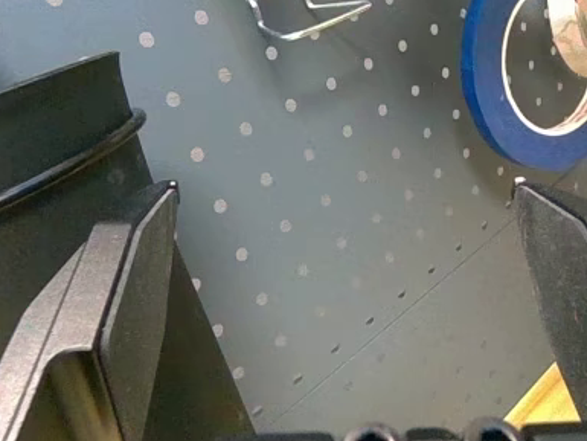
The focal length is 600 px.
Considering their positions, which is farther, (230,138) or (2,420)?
(230,138)

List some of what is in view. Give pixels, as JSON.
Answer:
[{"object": "wire hook", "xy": [330, 20]}]

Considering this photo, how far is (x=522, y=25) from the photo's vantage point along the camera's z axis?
1.195 ft

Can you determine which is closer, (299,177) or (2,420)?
(2,420)

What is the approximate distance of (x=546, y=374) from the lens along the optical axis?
465mm

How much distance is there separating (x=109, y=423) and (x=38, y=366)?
0.057 ft

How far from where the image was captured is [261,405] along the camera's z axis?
0.940ft

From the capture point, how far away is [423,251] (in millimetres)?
342

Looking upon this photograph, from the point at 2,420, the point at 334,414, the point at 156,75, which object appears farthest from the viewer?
the point at 334,414

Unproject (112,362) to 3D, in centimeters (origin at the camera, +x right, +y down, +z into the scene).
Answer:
(-2.5, 2.0, 8.6)

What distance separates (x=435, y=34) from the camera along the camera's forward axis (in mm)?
318

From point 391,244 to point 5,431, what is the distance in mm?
267

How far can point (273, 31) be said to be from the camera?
257 mm

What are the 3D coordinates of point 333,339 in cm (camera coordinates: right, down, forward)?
(2.0, 6.0, 30.9)

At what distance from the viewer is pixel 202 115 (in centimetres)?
24.5

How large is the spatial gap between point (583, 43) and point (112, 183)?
0.35 meters

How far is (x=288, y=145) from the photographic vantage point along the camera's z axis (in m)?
0.27

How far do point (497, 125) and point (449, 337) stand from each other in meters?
0.13
